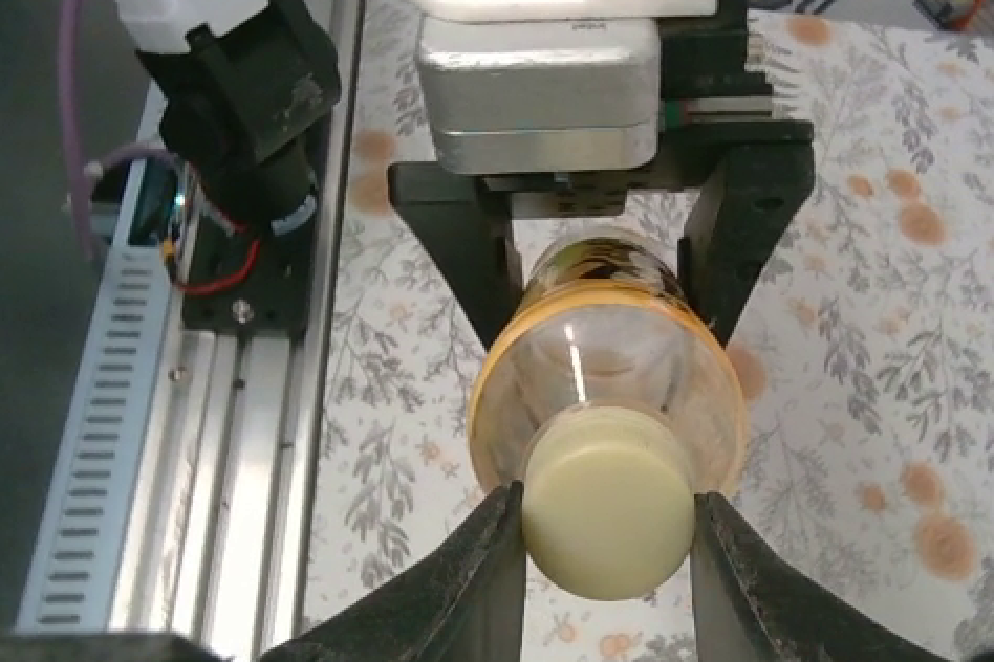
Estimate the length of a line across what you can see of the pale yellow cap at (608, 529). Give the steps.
Real size ~ 3.5 cm
Endpoints: (608, 407), (608, 600)
Size in pixels = 600 - 407 = 193 px
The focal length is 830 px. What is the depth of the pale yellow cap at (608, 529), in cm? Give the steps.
Depth = focal length * real size / size in pixels = 830 * 3.5 / 193 = 15.1 cm
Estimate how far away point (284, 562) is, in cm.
43.9
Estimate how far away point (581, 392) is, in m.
0.17
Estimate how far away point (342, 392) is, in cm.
48.9
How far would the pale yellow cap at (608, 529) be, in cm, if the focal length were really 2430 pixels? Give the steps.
Depth = focal length * real size / size in pixels = 2430 * 3.5 / 193 = 44.1 cm
